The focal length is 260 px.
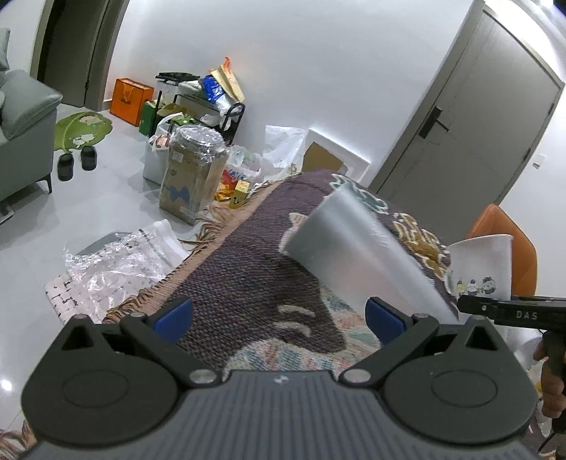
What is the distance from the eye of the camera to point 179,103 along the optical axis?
1.60m

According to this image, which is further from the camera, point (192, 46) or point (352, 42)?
point (192, 46)

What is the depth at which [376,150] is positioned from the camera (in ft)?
4.95

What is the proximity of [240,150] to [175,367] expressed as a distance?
156.8 cm

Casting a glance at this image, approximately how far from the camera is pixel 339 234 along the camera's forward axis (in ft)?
0.64

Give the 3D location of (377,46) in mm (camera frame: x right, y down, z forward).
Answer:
(576, -1129, 1182)

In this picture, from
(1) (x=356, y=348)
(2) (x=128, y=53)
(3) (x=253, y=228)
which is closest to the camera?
(1) (x=356, y=348)

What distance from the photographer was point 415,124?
4.405ft

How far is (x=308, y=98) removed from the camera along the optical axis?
1479mm

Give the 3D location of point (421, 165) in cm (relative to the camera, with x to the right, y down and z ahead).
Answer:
(88.6, -45.0, 144.5)

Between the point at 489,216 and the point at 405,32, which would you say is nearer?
the point at 489,216

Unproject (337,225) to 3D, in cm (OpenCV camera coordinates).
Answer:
(4.2, -0.9, 19.4)

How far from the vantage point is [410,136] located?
139.0cm

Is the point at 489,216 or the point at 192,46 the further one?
the point at 192,46

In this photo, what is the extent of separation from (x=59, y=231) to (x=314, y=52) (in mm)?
1700

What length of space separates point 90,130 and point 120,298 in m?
1.82

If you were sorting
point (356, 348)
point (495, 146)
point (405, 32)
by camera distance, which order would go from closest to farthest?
point (356, 348)
point (405, 32)
point (495, 146)

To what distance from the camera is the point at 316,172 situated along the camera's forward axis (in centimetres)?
46.4

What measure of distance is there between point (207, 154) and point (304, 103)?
78.6cm

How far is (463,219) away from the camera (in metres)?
1.49

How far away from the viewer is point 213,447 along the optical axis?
0.04m

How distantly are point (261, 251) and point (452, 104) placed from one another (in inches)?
64.84

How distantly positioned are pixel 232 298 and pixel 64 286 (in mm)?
431
